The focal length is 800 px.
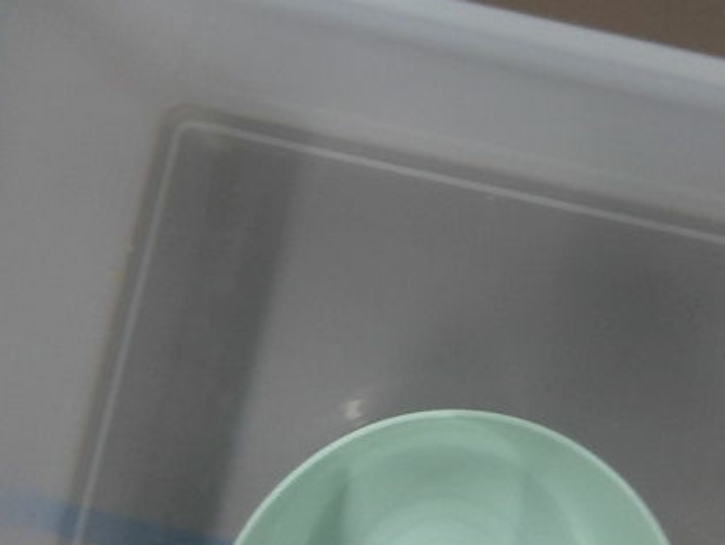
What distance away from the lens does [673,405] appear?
0.233 m

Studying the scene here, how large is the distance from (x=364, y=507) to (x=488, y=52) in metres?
0.133

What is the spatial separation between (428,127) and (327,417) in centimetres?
9.1

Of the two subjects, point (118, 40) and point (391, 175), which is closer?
point (118, 40)

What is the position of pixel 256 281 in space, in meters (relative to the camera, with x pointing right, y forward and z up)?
(-0.031, 0.243, -0.003)

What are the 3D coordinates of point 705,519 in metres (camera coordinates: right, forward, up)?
(0.101, 0.231, -0.073)

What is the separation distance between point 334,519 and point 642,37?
0.554 feet

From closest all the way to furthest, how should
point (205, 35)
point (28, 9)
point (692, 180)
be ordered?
point (28, 9) → point (205, 35) → point (692, 180)

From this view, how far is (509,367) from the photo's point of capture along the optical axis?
0.778ft

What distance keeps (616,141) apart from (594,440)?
0.289 ft

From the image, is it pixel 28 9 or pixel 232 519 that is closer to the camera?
pixel 28 9

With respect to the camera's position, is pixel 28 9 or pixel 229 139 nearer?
pixel 28 9

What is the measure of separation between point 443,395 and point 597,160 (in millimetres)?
82

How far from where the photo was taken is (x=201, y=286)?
0.801 feet

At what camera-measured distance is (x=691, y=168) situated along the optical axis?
219mm

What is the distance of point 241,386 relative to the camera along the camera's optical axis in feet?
0.796

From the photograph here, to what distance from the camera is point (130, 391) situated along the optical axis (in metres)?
0.245

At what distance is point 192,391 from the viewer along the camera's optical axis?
244 mm

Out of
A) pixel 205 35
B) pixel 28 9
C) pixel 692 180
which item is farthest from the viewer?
pixel 692 180

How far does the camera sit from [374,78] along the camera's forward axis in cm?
20.7

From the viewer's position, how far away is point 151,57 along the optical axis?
8.63 inches

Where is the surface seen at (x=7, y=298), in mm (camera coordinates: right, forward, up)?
(-86, 201, -6)
